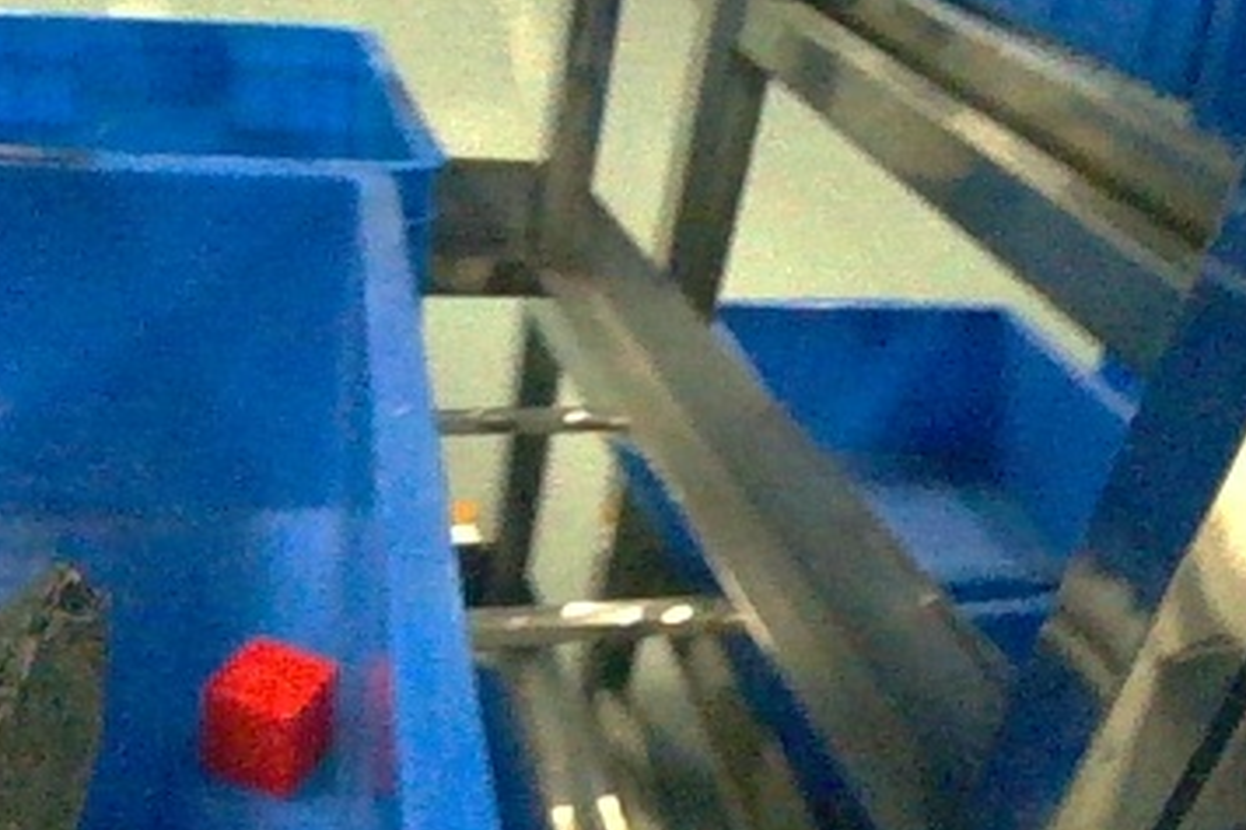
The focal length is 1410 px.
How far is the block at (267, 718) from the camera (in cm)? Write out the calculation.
Actual size ≈ 5.2 cm
Endpoints: (263, 792), (273, 638)
Size in the image = √((273 − 263)² + (792 − 638)²) = 154 px
Depth = focal length × actual size ÷ size in the image = 1410 × 5.2 ÷ 154 = 47.6 cm
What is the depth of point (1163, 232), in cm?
56.9
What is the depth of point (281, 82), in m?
1.013
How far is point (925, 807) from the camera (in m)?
0.532
